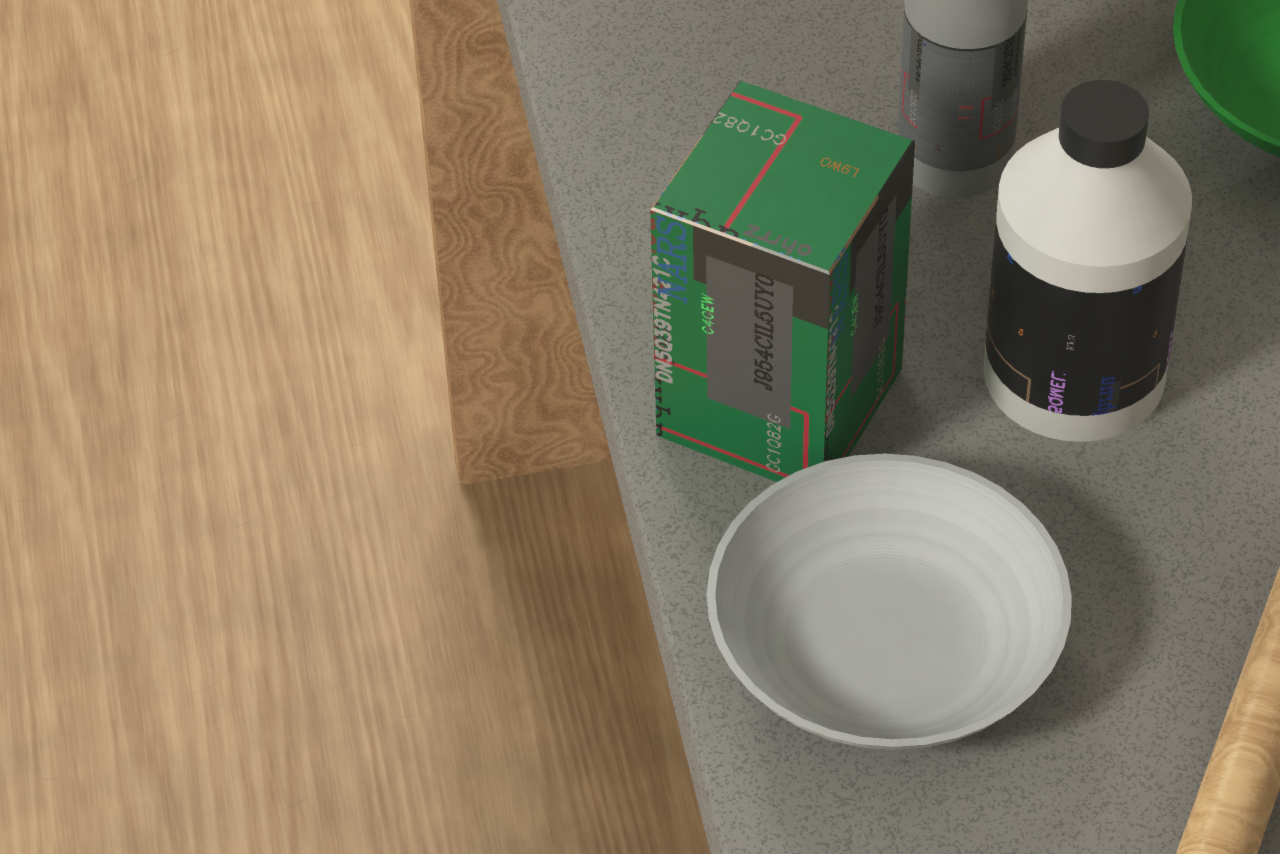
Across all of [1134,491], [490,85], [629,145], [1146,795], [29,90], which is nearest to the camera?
[1146,795]

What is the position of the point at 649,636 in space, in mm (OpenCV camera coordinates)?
(6, 128, 2104)

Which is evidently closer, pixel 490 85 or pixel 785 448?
pixel 785 448

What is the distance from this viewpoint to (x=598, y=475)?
7.168 feet

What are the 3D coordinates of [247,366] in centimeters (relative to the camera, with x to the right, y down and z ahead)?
(-25.5, -3.9, 224.8)

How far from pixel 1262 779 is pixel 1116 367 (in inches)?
6.72

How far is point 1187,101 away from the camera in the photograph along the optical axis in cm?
138.2

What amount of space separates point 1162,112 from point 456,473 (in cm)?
88.6

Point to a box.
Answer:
(780, 283)

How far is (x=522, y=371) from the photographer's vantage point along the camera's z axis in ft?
6.920

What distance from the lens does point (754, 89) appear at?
121.8 centimetres

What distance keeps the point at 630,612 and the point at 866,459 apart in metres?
0.893

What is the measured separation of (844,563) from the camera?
4.046 feet

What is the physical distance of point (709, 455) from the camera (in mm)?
1270

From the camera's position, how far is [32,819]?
202.9 centimetres

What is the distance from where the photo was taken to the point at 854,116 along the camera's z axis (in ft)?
4.531

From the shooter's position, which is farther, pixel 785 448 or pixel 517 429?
pixel 517 429

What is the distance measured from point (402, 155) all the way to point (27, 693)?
491 mm
